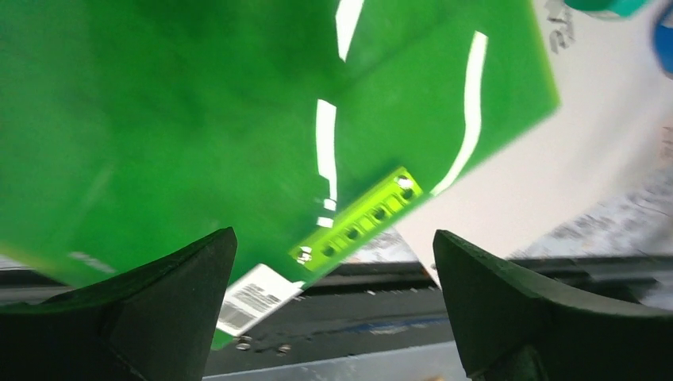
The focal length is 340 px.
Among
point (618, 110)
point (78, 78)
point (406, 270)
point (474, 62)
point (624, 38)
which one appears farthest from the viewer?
point (406, 270)

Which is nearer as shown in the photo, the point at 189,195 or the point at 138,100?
the point at 138,100

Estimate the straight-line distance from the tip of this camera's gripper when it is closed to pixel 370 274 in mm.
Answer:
184

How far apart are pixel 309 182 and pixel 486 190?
14.4cm

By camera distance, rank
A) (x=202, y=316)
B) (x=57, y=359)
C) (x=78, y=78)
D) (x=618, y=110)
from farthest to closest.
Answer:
1. (x=618, y=110)
2. (x=78, y=78)
3. (x=202, y=316)
4. (x=57, y=359)

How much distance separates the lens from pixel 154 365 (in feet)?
0.28

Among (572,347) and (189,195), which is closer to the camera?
(572,347)

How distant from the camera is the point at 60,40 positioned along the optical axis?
0.472 feet

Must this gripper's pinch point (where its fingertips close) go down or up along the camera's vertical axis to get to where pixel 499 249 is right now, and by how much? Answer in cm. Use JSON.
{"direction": "down", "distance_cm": 3.3}

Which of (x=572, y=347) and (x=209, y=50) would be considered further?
(x=209, y=50)

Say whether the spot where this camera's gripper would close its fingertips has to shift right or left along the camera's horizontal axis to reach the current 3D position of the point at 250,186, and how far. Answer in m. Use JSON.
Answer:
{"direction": "left", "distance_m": 0.051}

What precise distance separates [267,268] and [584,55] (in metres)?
0.26

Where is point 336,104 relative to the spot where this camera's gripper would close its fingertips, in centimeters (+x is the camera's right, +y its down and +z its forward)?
(0.1, -6.9, 4.2)

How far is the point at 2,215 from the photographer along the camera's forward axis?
181 mm

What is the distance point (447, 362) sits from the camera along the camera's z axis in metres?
0.51

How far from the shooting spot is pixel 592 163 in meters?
0.28

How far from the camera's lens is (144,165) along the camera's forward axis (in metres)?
0.19

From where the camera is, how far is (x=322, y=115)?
193 millimetres

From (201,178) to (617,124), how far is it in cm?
30.4

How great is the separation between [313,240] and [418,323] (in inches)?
8.95

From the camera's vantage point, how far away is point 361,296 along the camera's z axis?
335 millimetres

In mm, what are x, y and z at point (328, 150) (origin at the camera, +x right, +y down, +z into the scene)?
(-6, -26, 205)

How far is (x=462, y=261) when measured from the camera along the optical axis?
0.387 ft

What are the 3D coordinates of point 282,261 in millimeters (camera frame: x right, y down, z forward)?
(-40, 48, 245)

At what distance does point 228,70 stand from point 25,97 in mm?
90

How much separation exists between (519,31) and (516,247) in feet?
0.67

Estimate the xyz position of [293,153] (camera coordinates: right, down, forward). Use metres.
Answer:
(-0.026, -0.024, 0.201)
